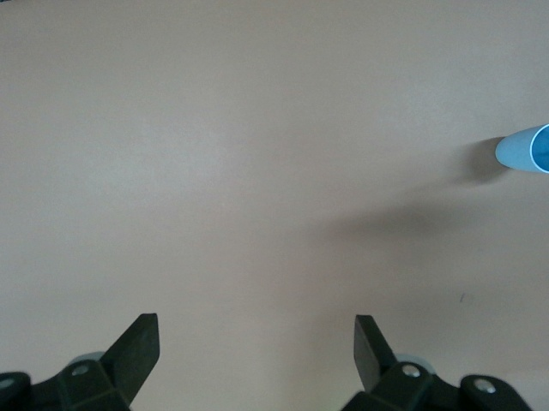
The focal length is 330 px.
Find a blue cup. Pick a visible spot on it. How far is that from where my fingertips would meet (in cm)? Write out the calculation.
Where the fingertips would meet: pixel (256, 334), depth: about 16.4 cm
Blue cup: pixel (526, 151), depth: about 50.7 cm
Ahead = object depth - fingertip depth = 50.7 - 16.4 = 34.3 cm
Right of the fingertips: about 39.3 cm
Down from the fingertips: about -15.0 cm
Straight-line distance = sqrt(ahead^2 + right^2 + down^2) = sqrt(34.3^2 + 39.3^2 + (-15.0)^2) = 54.3 cm
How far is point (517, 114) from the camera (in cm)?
59.2
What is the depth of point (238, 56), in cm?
58.7
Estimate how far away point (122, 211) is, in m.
0.625
